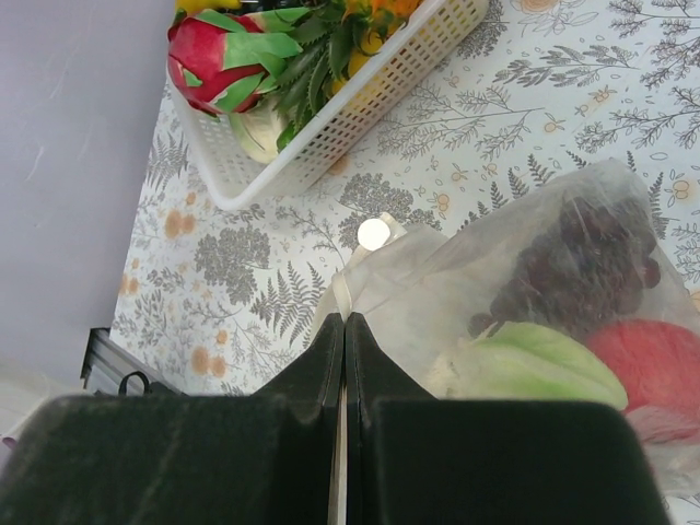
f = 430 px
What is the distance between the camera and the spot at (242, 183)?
46.5 centimetres
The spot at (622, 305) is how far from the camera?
29.5 centimetres
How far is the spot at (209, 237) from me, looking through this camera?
61.2 centimetres
